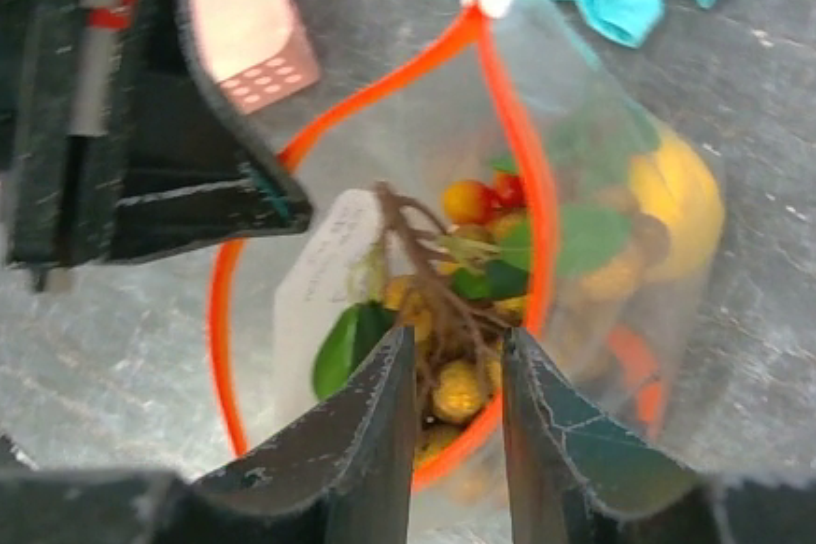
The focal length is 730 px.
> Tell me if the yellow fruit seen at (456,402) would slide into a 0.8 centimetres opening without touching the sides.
nope
